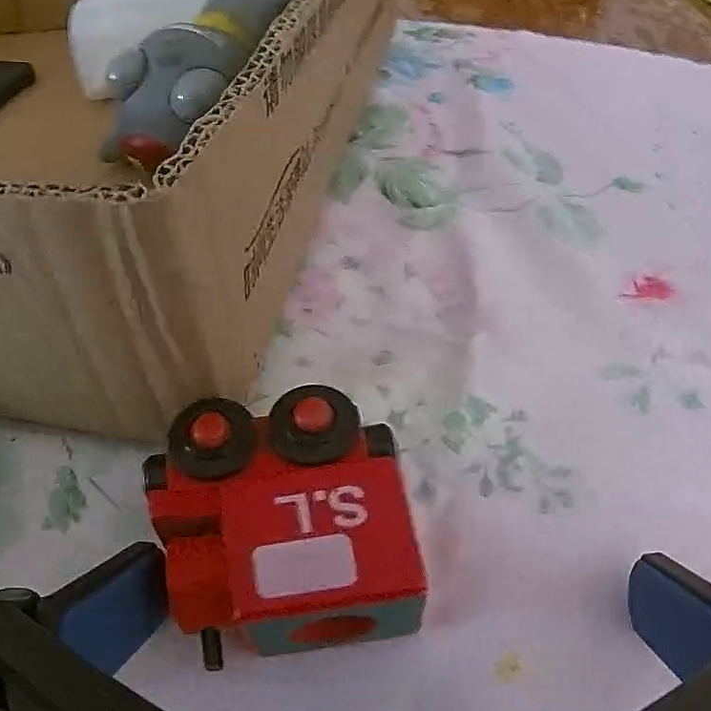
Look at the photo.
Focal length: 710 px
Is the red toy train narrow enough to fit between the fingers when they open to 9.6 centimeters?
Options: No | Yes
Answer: Yes
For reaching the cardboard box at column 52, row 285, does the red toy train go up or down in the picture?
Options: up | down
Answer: up
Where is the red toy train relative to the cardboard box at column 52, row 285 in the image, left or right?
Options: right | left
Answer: right
